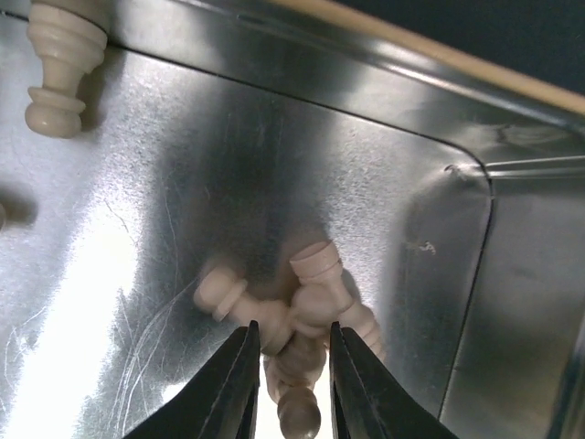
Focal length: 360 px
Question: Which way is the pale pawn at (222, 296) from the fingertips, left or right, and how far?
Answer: Maybe 21 mm to the left.

